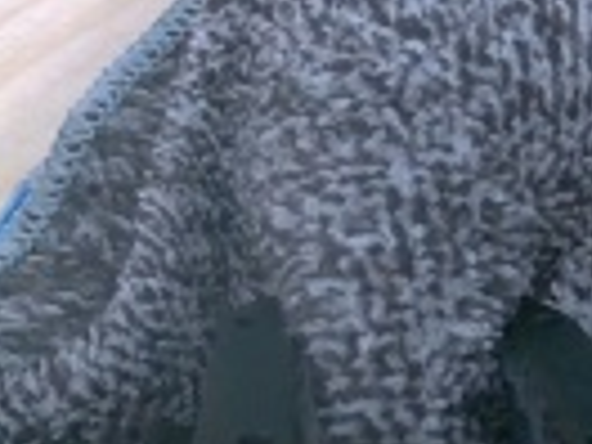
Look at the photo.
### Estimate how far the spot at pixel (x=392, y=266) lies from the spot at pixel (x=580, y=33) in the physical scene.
About 3.0 cm.

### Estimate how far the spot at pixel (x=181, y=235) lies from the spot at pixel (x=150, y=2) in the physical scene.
About 8.9 cm.

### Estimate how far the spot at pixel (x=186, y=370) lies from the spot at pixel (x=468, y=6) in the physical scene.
About 4.6 cm.

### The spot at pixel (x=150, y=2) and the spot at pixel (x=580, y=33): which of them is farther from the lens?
The spot at pixel (x=150, y=2).

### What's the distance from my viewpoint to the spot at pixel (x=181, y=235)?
About 10.2 cm.

